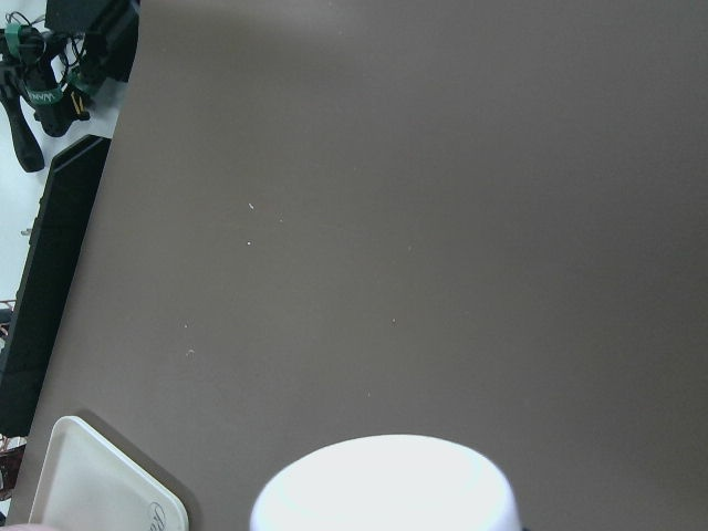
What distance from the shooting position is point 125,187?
560 millimetres

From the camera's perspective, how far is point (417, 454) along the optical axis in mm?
141

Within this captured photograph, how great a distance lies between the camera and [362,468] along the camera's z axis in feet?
0.446

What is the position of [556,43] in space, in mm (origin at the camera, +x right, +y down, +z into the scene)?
(147, -163, 373)

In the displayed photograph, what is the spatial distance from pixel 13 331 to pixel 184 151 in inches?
11.42

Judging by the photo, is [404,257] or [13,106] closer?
[404,257]

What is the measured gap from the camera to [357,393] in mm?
454

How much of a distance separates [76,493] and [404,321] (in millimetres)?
467

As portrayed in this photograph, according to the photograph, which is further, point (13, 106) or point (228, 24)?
point (13, 106)

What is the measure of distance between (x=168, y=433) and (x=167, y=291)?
0.499 feet

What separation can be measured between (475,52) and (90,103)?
49.0cm

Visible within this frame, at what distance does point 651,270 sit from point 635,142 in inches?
3.52

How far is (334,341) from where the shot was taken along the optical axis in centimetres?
46.1

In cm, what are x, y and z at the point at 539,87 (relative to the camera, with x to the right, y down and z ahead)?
(13.6, -13.3, 38.0)

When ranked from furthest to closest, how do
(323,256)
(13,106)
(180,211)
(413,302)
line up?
(13,106)
(180,211)
(323,256)
(413,302)

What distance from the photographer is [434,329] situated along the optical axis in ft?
1.383

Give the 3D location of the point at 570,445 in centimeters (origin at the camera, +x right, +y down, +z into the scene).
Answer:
(16.0, 13.1, 38.1)

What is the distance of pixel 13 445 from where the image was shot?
2.176 ft

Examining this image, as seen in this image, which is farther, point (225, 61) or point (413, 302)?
point (225, 61)

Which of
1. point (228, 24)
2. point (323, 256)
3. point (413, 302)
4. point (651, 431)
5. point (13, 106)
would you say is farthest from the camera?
point (13, 106)

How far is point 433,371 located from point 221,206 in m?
0.258

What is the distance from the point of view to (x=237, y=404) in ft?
1.674

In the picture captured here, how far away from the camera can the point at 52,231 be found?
1.848 ft
